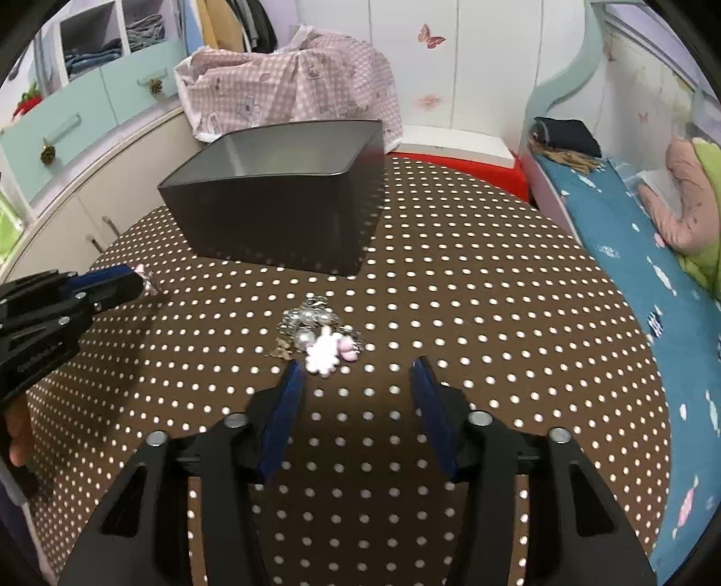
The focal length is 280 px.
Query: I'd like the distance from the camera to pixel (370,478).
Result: approximately 10.1 centimetres
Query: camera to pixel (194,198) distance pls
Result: approximately 14.6 centimetres
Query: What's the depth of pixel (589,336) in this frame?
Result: approximately 12.6 centimetres
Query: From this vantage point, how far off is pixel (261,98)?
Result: approximately 57.4 centimetres
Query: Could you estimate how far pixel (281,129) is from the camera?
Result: approximately 18.0 centimetres
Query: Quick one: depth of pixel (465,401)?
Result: approximately 8.2 centimetres
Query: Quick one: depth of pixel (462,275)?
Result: approximately 16.2 centimetres
